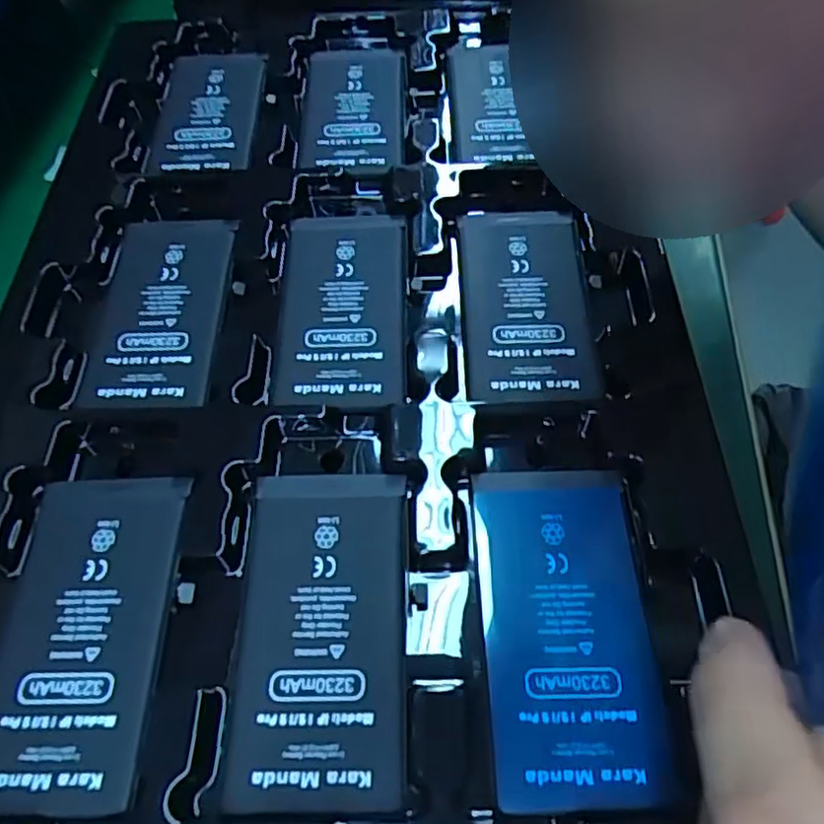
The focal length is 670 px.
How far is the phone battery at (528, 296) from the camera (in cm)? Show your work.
Endpoints: (528, 212), (528, 403)
Physical size ~ 6.6 cm
Size in pixels = 403 - 212 = 191 px
Distance from the camera = focal length * physical size / size in pixels = 670 * 6.6 / 191 = 23.2 cm
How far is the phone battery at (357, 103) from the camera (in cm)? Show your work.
Endpoints: (352, 49), (353, 172)
Physical size ~ 5.4 cm
Size in pixels = sqrt((353 - 352)**2 + (172 - 49)**2) = 123 px
Distance from the camera = focal length * physical size / size in pixels = 670 * 5.4 / 123 = 29.4 cm
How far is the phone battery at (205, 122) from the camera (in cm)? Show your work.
Endpoints: (205, 55), (205, 172)
Physical size ~ 5.0 cm
Size in pixels = 172 - 55 = 117 px
Distance from the camera = focal length * physical size / size in pixels = 670 * 5.0 / 117 = 28.6 cm
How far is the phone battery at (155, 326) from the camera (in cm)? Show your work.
Endpoints: (175, 222), (139, 409)
Physical size ~ 6.6 cm
Size in pixels = sqrt((175 - 139)**2 + (409 - 222)**2) = 190 px
Distance from the camera = focal length * physical size / size in pixels = 670 * 6.6 / 190 = 23.3 cm
